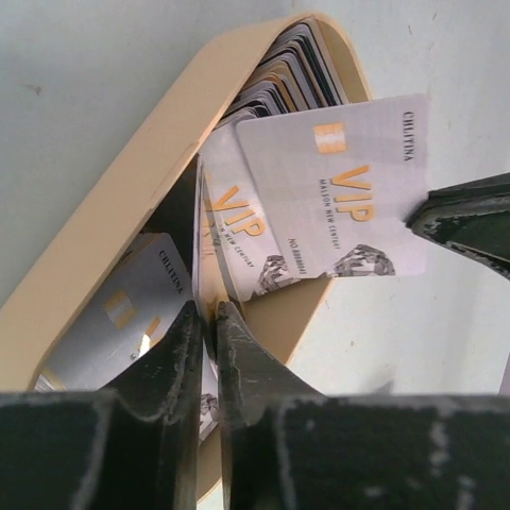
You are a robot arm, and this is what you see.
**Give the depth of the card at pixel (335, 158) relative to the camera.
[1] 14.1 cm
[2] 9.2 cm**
[1] 14.1 cm

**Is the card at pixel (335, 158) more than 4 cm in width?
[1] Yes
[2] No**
[1] Yes

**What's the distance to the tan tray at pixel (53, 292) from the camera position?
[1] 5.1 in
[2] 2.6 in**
[1] 5.1 in

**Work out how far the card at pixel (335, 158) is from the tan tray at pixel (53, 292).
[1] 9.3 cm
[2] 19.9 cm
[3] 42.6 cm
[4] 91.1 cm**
[1] 9.3 cm

